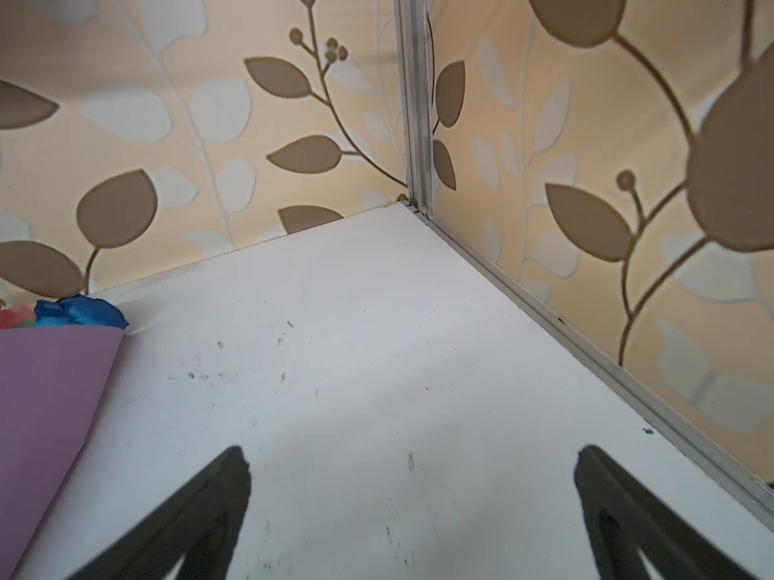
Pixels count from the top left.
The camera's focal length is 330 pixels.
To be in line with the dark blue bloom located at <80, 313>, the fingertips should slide 32 cm to the left.
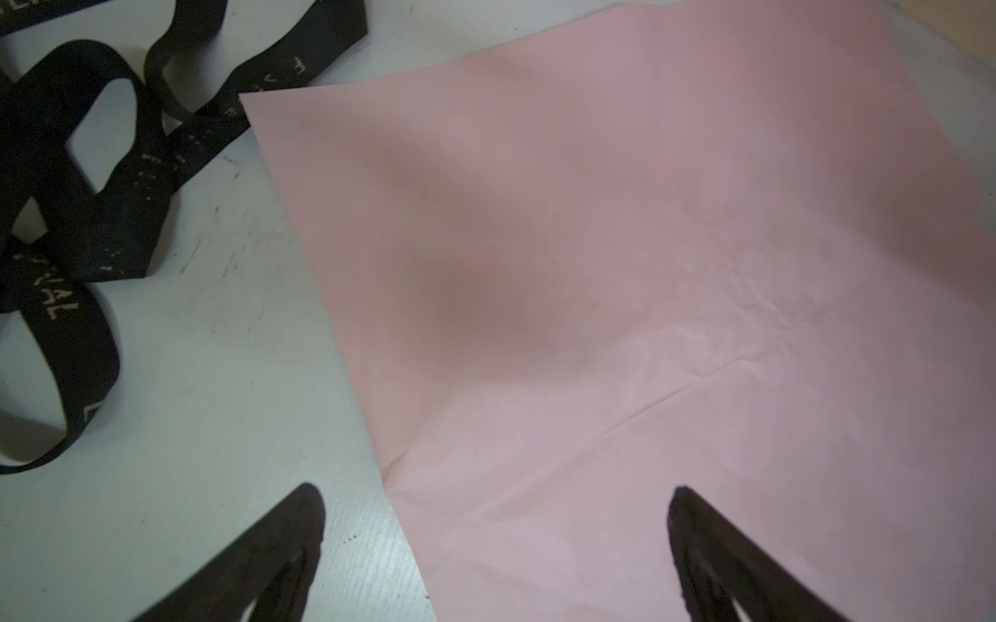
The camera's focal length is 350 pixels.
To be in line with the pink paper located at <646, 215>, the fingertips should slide 11 cm to the right.
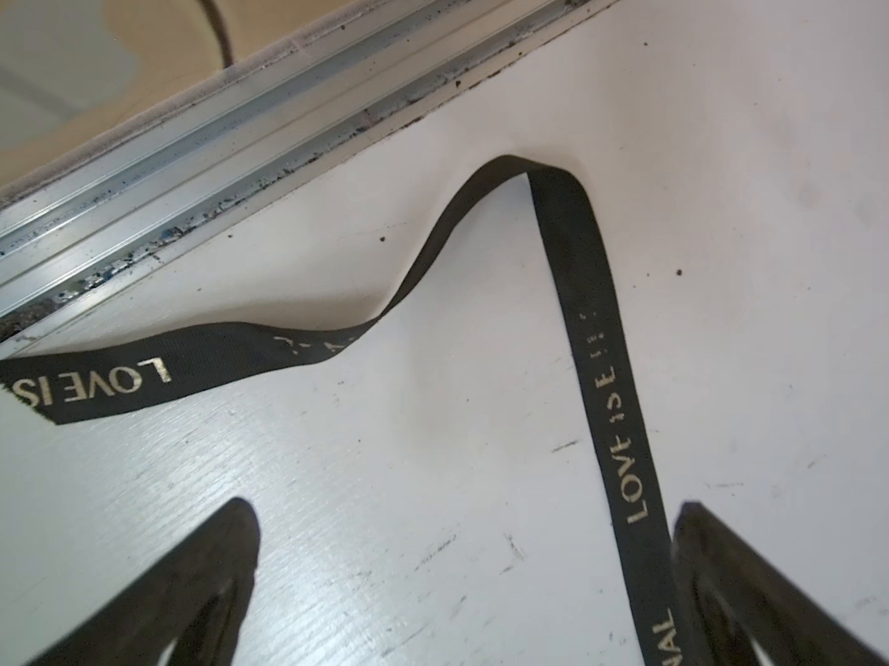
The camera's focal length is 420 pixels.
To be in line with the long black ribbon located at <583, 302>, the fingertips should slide 5 cm to the right.
